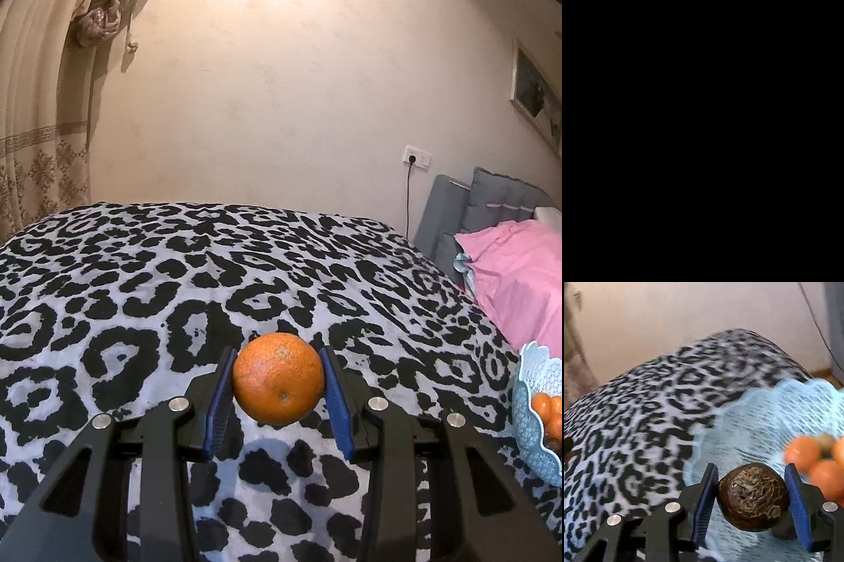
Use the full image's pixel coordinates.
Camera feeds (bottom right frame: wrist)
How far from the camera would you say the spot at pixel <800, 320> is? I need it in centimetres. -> 108.7 cm
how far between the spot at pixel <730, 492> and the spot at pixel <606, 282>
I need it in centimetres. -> 139.0 cm
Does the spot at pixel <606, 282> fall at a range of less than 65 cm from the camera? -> No
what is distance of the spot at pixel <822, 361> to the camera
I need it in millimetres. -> 1262 mm
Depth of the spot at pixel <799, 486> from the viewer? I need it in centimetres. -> 8.5 cm
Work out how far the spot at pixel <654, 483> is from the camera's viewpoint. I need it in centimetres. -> 26.1 cm
